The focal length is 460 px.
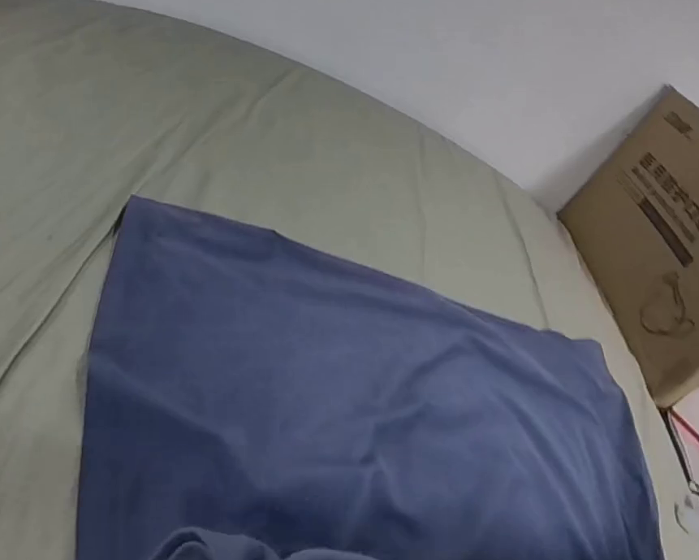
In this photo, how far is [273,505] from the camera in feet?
0.739

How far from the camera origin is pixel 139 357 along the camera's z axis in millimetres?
245

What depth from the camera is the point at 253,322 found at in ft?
1.029

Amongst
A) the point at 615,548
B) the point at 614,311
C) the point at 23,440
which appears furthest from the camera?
the point at 614,311

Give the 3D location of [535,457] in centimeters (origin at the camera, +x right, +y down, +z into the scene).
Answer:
(18.1, 15.3, 39.5)

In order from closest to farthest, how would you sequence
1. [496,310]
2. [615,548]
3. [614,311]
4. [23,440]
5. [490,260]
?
1. [23,440]
2. [615,548]
3. [496,310]
4. [490,260]
5. [614,311]

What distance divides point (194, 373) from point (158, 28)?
74.5 cm

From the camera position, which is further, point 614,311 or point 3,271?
point 614,311

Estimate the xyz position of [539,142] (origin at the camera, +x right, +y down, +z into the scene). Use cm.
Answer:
(47.8, -35.6, 110.0)

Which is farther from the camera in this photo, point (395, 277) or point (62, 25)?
point (62, 25)

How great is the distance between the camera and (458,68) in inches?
38.26

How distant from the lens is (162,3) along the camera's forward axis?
80.5cm

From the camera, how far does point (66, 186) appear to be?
32.0cm

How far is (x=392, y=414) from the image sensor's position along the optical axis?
0.322m

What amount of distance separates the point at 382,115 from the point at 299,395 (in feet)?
2.411

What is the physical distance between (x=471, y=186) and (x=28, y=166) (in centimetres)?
73.7

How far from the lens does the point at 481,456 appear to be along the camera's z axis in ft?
1.149

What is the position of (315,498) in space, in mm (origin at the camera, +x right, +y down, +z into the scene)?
(-16, 123, 241)

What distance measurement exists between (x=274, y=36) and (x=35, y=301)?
839 millimetres

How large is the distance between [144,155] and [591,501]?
555mm

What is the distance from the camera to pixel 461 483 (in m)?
0.316

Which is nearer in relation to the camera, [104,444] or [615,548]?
[104,444]

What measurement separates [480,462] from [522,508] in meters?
0.058
